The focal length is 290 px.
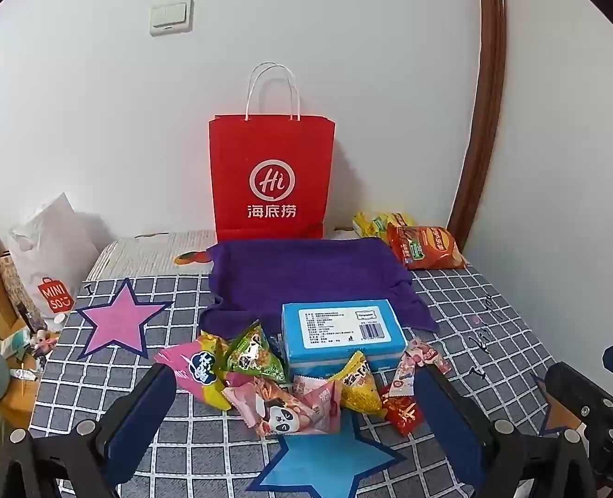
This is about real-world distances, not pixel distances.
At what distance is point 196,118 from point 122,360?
0.486m

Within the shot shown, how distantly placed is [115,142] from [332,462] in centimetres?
70.5

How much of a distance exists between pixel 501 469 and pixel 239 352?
0.293 meters

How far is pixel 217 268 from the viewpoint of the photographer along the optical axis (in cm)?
47.0

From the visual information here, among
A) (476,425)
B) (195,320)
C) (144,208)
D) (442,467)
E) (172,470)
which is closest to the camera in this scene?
(476,425)

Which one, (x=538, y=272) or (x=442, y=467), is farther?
(x=538, y=272)

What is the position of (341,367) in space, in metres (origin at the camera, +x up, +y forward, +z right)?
(-0.150, 0.341, 0.046)

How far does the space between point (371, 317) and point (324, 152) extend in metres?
0.314

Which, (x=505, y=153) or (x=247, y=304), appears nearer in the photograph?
(x=247, y=304)

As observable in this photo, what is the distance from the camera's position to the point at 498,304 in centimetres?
51.5

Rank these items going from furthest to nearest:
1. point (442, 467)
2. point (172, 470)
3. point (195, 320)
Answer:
1. point (195, 320)
2. point (442, 467)
3. point (172, 470)

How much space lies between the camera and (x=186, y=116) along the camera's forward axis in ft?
1.716

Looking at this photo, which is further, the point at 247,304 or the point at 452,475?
the point at 247,304

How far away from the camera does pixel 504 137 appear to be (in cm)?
61.0

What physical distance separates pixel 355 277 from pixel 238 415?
1.105 ft

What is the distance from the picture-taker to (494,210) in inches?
27.19

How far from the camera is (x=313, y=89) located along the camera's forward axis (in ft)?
1.832

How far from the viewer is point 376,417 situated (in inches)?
11.74

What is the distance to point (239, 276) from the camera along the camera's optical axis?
0.507 meters

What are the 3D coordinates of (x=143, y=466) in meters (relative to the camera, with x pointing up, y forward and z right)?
(-0.228, 0.201, -0.175)

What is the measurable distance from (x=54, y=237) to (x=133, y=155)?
0.819 ft

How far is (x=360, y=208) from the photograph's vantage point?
746mm

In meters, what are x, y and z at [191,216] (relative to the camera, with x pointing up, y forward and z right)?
(0.082, 0.643, -0.272)
